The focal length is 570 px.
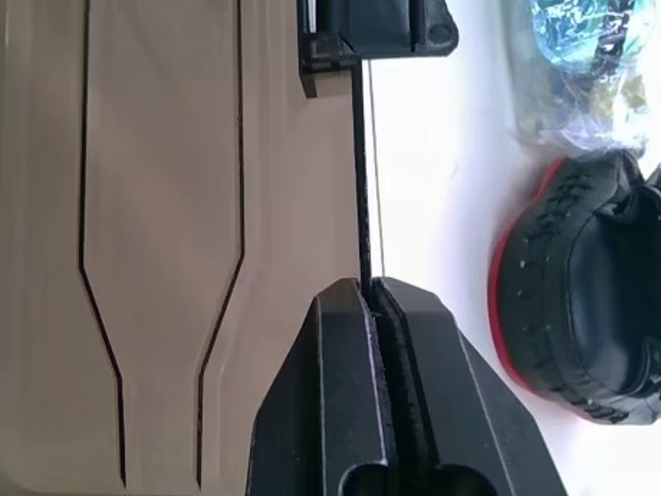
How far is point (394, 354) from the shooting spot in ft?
0.231

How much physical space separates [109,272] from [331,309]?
8.4 cm

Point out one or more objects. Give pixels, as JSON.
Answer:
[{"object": "black pouch", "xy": [608, 296]}, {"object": "lid", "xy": [157, 207]}]

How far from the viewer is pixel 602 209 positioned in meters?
0.273

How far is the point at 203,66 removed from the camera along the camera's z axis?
0.465 ft

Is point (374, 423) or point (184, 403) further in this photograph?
point (184, 403)

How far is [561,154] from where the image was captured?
323 millimetres

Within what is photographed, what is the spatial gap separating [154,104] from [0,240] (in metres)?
0.053

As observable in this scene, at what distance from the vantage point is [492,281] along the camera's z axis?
29.7 centimetres

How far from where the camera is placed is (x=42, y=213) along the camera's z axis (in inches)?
5.54

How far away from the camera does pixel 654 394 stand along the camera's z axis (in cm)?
28.2

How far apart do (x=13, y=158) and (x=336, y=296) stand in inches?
4.17

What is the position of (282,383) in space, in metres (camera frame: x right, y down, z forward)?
(-0.006, 0.016, 0.069)

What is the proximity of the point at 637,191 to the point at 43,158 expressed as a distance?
0.846 feet

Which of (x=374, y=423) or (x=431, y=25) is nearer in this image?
(x=374, y=423)

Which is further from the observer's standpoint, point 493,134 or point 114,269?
point 493,134

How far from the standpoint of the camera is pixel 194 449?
137mm

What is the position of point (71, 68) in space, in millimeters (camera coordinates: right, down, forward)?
(-68, -47, 144)
